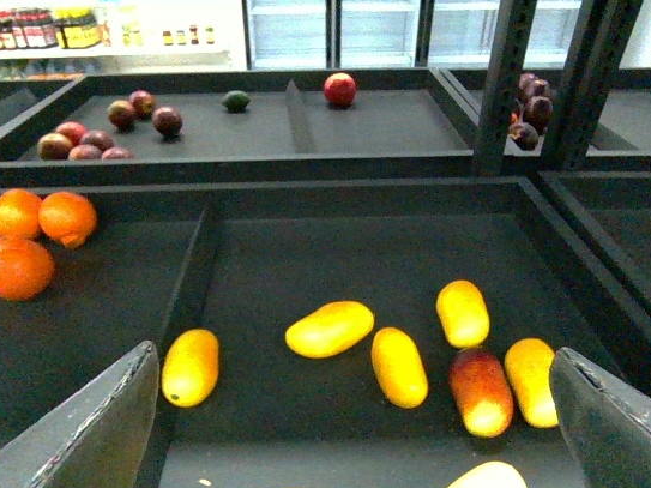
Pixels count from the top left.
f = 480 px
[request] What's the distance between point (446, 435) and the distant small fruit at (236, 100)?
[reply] They're about 48.5 in apart.
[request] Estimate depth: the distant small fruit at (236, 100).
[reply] It's 58.6 in away.
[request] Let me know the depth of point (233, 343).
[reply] About 26.3 in.
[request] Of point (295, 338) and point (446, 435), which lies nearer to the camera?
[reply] Going with point (446, 435).
